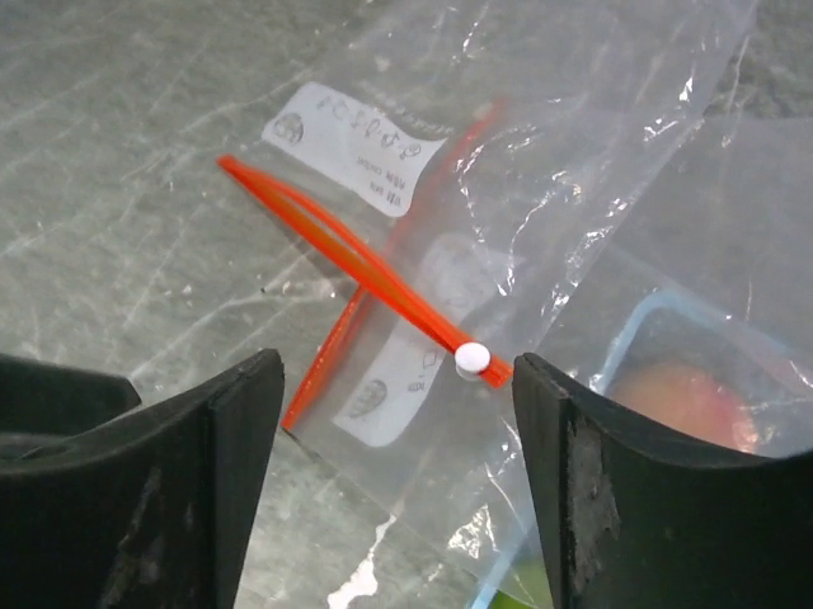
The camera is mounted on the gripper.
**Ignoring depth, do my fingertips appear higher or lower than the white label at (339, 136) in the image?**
The fingertips are lower in the image.

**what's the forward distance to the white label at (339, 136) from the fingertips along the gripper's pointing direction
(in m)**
0.242 meters from the fingertips.

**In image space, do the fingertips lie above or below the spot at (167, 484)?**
In the image, the fingertips are above the spot at (167, 484).

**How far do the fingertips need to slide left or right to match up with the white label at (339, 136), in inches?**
Approximately 2.1 inches left.

